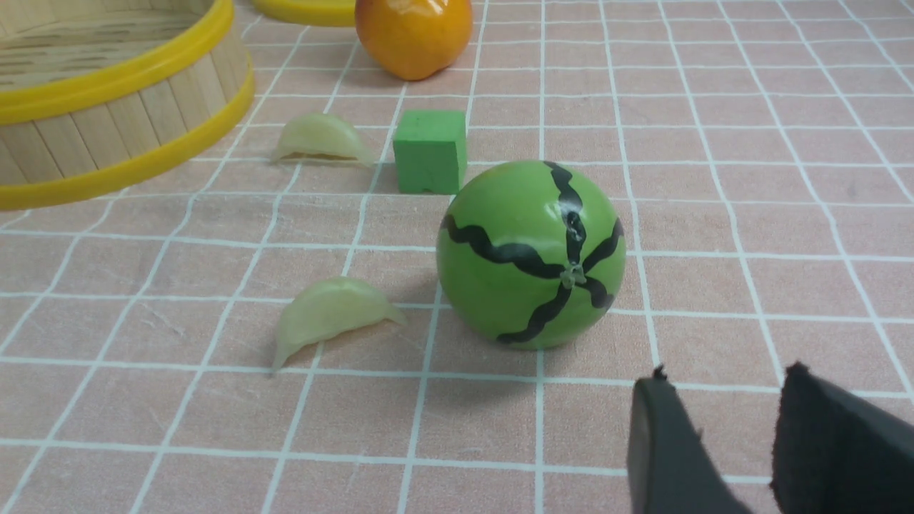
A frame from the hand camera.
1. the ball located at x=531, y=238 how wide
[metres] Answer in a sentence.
The real width of the ball located at x=531, y=238 is roughly 0.073 metres.
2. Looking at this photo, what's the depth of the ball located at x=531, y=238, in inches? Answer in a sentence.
Looking through the camera, the ball located at x=531, y=238 is about 9.0 inches away.
